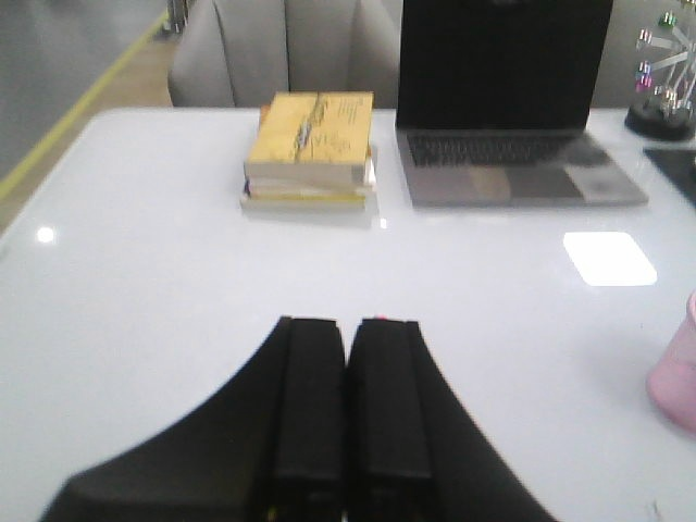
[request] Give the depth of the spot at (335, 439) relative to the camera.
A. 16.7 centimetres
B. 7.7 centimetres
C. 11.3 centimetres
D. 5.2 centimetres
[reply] B
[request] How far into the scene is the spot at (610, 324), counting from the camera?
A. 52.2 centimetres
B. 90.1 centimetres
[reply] A
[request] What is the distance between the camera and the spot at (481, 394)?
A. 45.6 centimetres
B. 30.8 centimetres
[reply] A
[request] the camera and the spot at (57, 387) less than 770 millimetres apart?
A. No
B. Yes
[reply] B
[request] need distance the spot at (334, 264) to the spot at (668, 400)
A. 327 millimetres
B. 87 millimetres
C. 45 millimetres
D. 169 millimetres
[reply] A
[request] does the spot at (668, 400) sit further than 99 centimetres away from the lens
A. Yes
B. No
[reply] B
